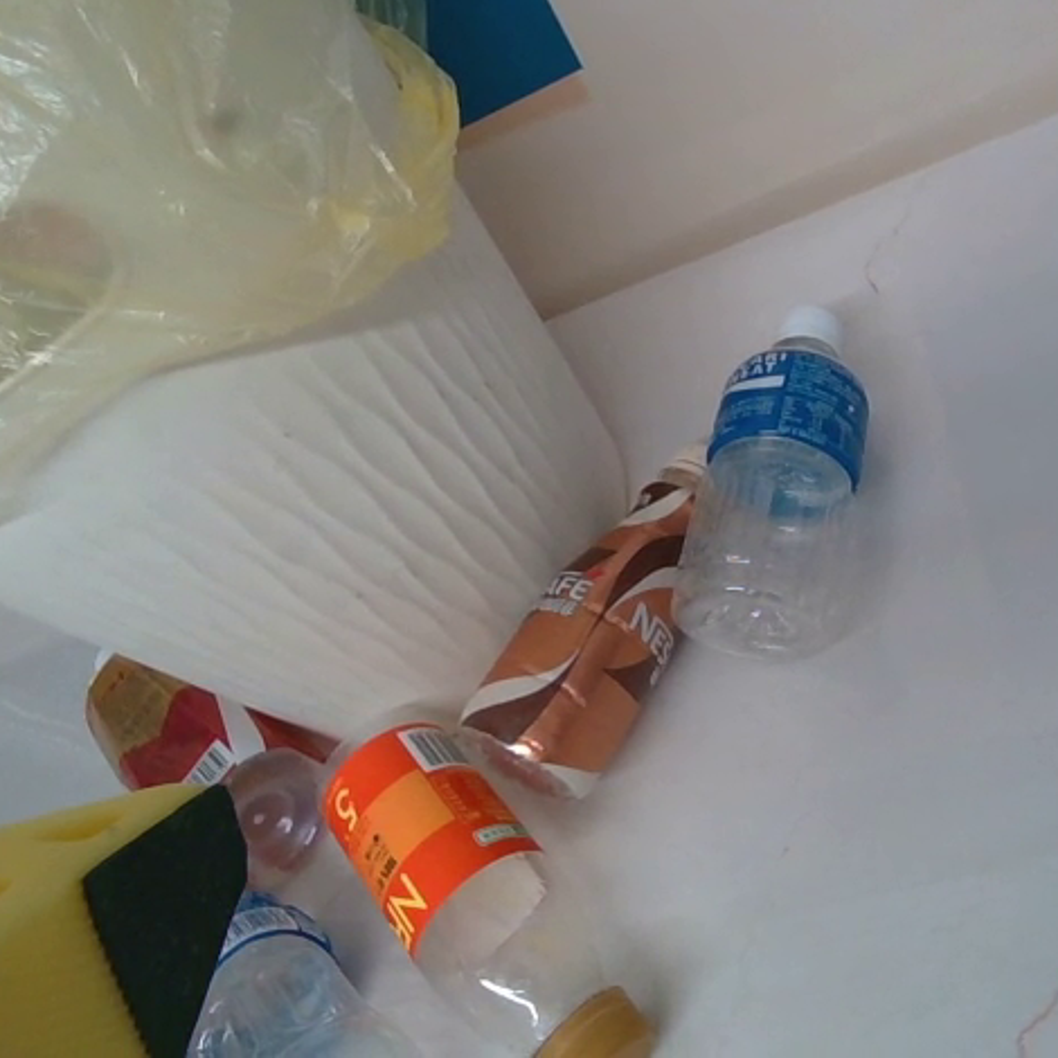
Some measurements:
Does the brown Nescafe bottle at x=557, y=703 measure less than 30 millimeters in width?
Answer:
nope
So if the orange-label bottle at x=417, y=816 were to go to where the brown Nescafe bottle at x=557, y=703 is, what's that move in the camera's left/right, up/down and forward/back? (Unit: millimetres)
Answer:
right: 50 millimeters, up: 40 millimeters and forward: 5 millimeters
